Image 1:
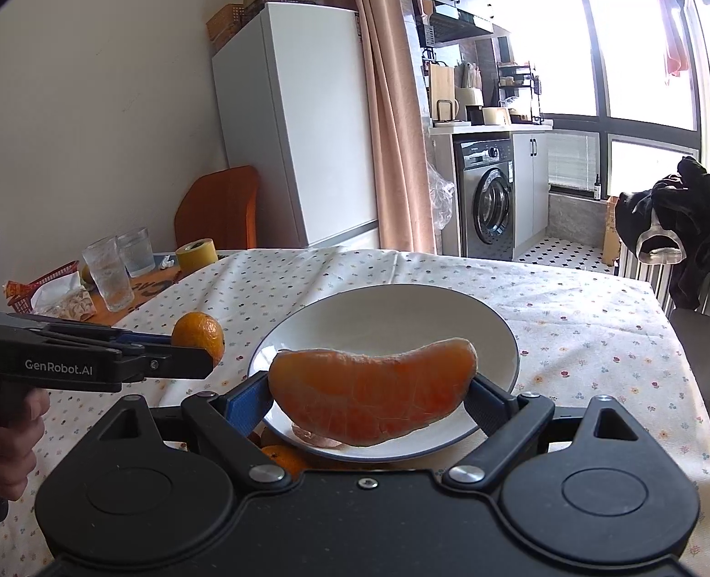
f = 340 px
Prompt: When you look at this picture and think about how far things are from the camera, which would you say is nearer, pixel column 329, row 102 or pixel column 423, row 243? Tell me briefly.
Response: Pixel column 329, row 102 is in front.

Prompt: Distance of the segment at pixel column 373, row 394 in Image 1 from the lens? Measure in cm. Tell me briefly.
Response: About 11.8 centimetres.

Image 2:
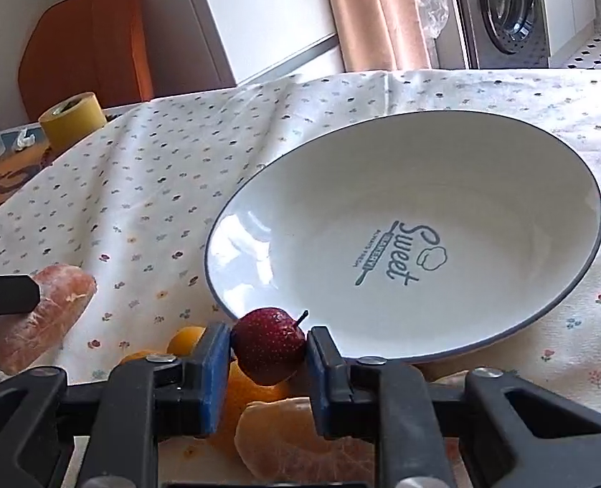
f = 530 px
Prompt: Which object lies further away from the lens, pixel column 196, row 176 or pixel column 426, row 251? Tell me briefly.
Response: It would be pixel column 196, row 176.

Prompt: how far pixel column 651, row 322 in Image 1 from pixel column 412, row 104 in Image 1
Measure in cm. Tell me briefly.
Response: 116.1 centimetres or so.

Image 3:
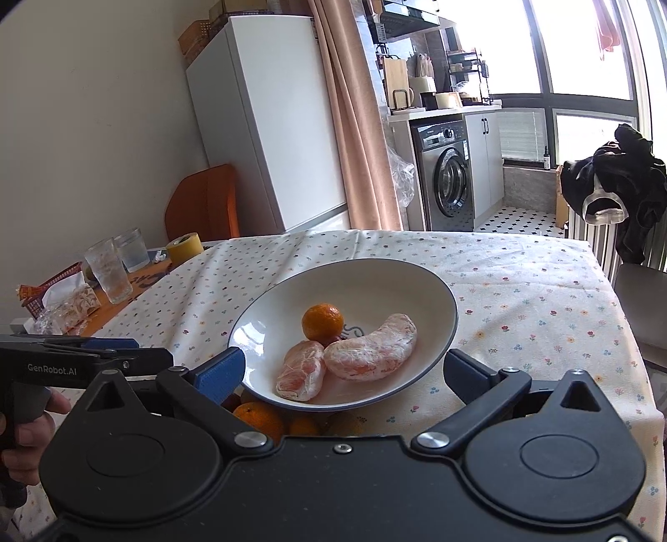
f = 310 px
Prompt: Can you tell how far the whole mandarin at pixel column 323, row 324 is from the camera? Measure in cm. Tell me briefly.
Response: Maybe 27.0 centimetres.

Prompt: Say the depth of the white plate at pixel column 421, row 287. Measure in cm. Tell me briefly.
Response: Estimated at 29.5 centimetres.

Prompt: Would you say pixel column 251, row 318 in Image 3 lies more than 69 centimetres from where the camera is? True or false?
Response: False

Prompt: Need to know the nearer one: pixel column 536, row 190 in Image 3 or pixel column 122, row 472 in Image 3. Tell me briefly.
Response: Pixel column 122, row 472 in Image 3.

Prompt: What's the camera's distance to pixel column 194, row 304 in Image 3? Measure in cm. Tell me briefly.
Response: Roughly 40.7 centimetres from the viewpoint.

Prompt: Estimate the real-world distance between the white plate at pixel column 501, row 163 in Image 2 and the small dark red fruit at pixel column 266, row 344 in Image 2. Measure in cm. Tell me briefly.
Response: It comes to 22.1 centimetres.

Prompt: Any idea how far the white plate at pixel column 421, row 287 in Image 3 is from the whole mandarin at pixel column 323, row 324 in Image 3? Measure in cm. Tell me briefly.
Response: ~10.2 centimetres

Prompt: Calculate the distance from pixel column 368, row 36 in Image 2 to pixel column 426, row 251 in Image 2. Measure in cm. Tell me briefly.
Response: Approximately 108.6 centimetres.

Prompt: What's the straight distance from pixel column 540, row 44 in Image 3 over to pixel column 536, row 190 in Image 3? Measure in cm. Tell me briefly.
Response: Roughly 127.5 centimetres in a straight line.

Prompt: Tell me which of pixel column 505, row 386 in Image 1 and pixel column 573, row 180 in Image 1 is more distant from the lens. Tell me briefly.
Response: I'd go with pixel column 573, row 180 in Image 1.

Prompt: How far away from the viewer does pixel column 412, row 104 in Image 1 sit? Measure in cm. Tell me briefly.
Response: Maybe 114.9 centimetres.

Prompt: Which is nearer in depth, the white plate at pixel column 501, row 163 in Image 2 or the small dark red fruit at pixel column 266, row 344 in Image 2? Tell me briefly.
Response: Should be the small dark red fruit.

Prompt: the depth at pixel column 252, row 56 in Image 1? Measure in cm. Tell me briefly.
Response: About 92.3 centimetres.

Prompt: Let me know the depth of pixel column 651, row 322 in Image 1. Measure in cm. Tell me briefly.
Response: I'd say 25.6 centimetres.

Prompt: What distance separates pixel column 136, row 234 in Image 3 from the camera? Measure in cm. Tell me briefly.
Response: Roughly 66.6 centimetres from the viewpoint.

